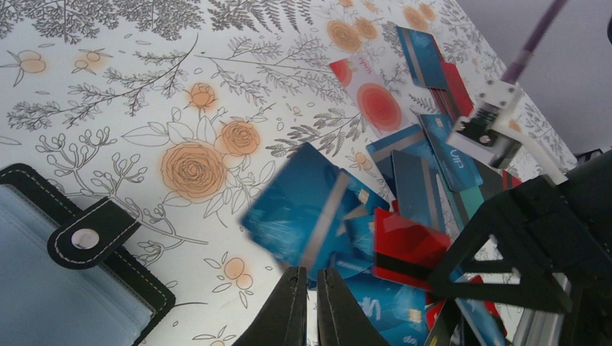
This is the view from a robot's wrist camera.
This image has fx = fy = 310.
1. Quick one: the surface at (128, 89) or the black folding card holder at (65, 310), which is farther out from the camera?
The surface at (128, 89)
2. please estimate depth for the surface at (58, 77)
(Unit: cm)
17.8 cm
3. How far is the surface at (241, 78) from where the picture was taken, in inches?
9.4 in
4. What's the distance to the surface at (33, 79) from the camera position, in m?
0.171 m
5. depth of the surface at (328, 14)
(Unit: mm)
320 mm
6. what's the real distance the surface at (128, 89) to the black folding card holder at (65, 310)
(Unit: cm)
12.7 cm
